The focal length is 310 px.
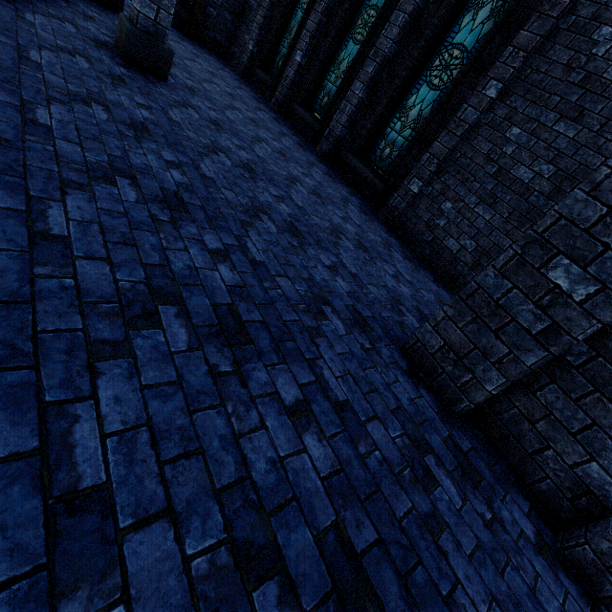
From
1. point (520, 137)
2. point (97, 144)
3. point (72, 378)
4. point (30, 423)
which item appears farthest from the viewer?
point (520, 137)

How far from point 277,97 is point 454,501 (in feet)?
36.6

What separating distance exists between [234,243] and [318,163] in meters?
5.77

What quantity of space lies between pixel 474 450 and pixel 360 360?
4.11 feet

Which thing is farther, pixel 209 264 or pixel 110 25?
pixel 110 25

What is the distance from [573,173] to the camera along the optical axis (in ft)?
15.5

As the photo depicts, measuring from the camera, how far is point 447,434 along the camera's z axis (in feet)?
8.48

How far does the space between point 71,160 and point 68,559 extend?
270 centimetres

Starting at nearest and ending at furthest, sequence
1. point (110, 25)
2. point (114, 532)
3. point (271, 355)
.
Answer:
point (114, 532)
point (271, 355)
point (110, 25)

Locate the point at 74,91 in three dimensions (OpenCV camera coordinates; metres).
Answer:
(-2.50, -2.32, 3.30)

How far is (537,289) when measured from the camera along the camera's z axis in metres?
2.37

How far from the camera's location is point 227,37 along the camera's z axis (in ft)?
38.0

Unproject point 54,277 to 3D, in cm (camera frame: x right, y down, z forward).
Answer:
(-136, -15, 166)

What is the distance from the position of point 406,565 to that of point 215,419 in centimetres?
125

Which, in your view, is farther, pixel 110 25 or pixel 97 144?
pixel 110 25

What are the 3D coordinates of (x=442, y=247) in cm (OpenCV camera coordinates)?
(272, -118, 612)

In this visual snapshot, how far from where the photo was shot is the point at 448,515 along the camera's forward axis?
1977 millimetres

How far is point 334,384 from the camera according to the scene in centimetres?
226

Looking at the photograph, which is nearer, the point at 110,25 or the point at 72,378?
the point at 72,378

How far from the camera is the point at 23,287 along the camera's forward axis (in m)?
1.53

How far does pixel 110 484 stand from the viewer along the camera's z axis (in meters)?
1.18

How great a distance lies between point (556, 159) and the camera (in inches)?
191

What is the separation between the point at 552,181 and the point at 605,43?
1.93 m
